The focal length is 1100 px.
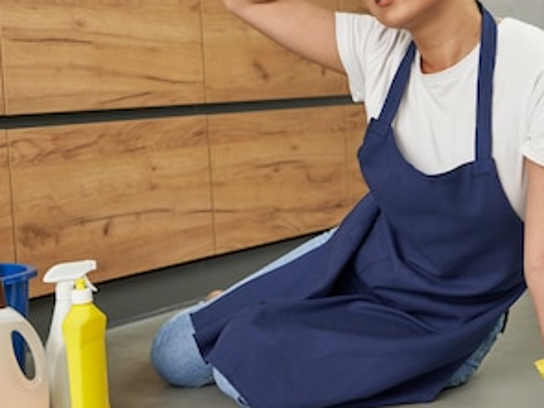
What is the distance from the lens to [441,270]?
1809 millimetres

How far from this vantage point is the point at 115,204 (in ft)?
8.47

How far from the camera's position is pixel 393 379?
6.00 ft

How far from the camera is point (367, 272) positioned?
1.93m

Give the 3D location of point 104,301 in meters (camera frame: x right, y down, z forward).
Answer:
(-0.40, 0.23, 2.63)

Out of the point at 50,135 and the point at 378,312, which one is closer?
the point at 378,312

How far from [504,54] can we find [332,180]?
172 cm

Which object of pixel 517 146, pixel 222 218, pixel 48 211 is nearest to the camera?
pixel 517 146

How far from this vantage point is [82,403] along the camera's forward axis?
5.64 ft

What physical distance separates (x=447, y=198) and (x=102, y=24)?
1.13 metres

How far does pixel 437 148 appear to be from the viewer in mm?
1743

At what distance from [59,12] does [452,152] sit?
3.56 ft

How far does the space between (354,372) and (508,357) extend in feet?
1.65

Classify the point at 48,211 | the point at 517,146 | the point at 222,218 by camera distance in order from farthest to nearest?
the point at 222,218
the point at 48,211
the point at 517,146

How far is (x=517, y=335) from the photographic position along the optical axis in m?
2.40

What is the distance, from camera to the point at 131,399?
79.0 inches

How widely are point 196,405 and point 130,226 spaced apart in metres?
0.76

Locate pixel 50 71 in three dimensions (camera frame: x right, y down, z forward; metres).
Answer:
(-0.49, -0.29, 2.40)

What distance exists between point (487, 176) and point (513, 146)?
0.06 m

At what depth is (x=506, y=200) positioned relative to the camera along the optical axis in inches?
66.1

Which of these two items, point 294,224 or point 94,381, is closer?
point 94,381

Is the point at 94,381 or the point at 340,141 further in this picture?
the point at 340,141

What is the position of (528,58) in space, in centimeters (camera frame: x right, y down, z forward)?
(38, -22, 164)
